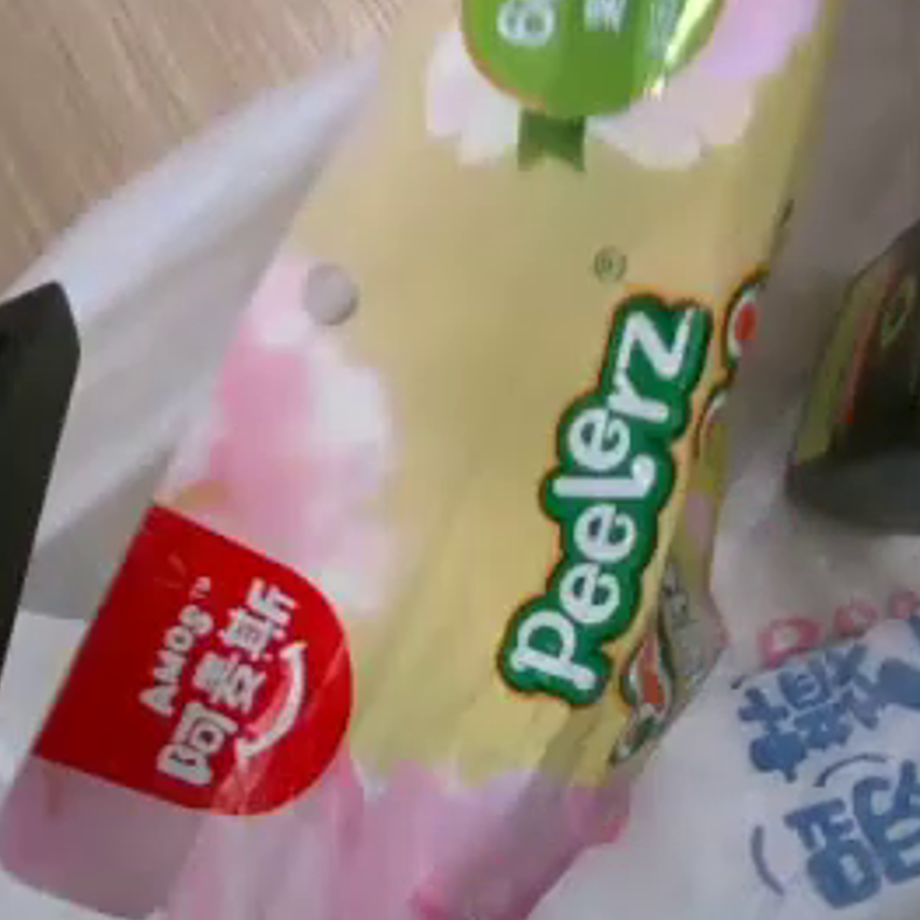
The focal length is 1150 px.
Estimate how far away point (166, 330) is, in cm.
17.6
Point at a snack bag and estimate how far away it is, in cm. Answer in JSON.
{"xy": [407, 638], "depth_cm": 12.7}
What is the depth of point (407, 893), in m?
0.124
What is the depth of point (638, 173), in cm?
12.6
